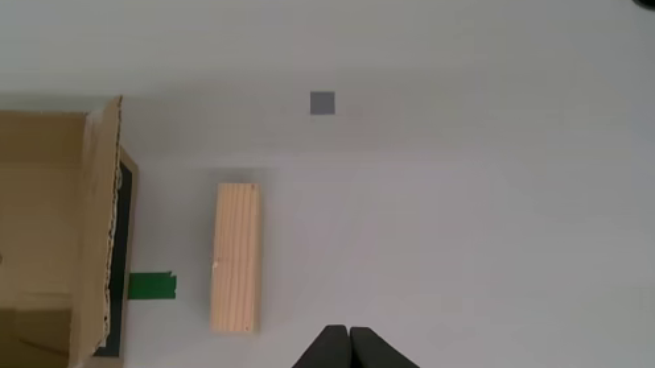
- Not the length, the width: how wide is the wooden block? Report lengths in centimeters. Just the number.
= 3.8
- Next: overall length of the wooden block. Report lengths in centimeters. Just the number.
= 12.4
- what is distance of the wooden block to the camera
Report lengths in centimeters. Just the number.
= 41.8
